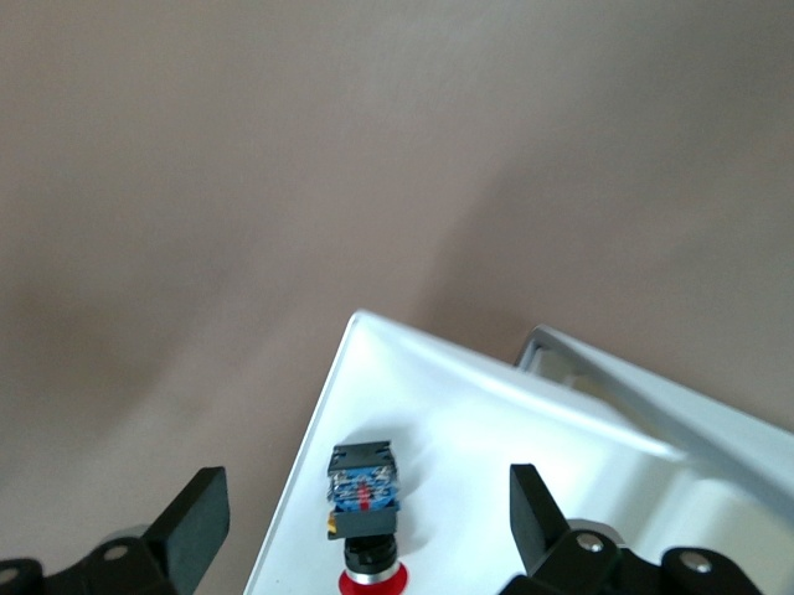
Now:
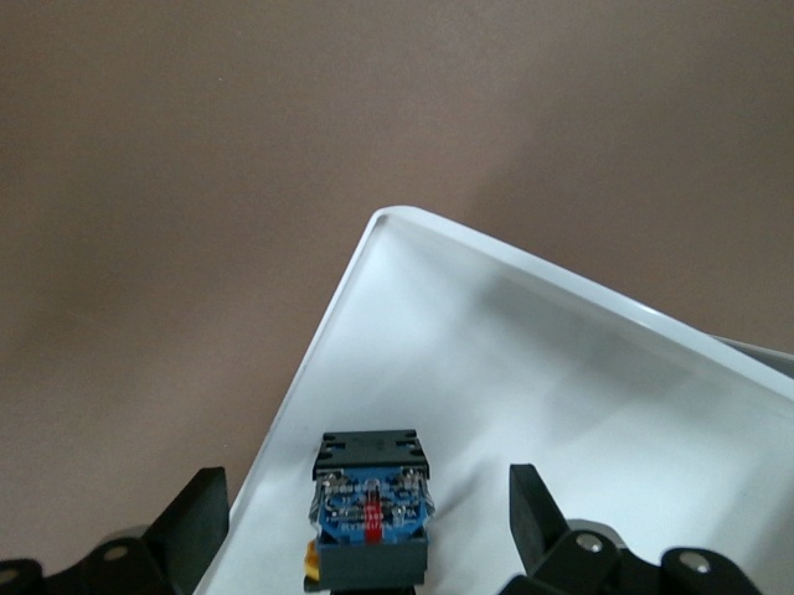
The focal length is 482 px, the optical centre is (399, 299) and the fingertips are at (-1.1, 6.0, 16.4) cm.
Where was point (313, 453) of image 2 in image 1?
[331, 456]
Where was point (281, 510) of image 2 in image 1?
[311, 492]
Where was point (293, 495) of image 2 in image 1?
[318, 483]
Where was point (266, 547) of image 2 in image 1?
[304, 514]
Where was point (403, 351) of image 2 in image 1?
[380, 394]
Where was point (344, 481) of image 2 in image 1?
[345, 477]
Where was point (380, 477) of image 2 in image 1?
[366, 473]
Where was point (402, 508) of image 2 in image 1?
[379, 490]
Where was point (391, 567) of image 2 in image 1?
[376, 523]
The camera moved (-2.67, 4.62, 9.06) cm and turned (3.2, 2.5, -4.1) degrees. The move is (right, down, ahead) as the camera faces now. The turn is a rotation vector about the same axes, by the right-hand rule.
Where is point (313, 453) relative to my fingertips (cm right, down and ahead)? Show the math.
Match in image 1: (331, 456)
Lens distortion: small
Without the rotation = (331, 456) rotated by (-3.2, -2.5, 4.1) degrees = (295, 481)
Parallax in y = 481 − 453 = 28 px
Pixels from centre = 481 − 299 = 182 px
Depth = (focal length × move down − pixels from centre × move ahead) / parallax = (482 × 4.62 − 182 × 9.06) / 28 = (2226.84 − 1648.92) / 28 = 577.92 / 28 = 20.6 cm
Right of the camera = (x − centre x) × depth / focal length = (313 − 399) × 20.6 / 482 = -3.7 cm
Down from the camera = (y − centre y) × depth / focal length = (453 − 299) × 20.6 / 482 = 6.6 cm
Offset = (right, down, depth) − fingertips = (-3.7, 6.6, 20.6) − (-1.1, 6.0, 16.4) = (-2.6, 0.6, 4.2) cm
Would the fingertips close on that exact spot? no
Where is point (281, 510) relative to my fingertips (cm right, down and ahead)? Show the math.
Match in image 1: (311, 492)
Lens distortion: small, but the shift is too small to rely on once the turn is undone
Depth by eye ≈ 20.5 cm
Right of the camera = (x − centre x) × depth / focal length = (281 − 399) × 20.5 / 482 = -5.0 cm
Down from the camera = (y − centre y) × depth / focal length = (510 − 299) × 20.5 / 482 = 9.0 cm
Offset = (right, down, depth) − fingertips = (-5.0, 9.0, 20.5) − (-1.1, 6.0, 16.4) = (-3.9, 3.0, 4.1) cm
Would the fingertips close on that exact spot? no
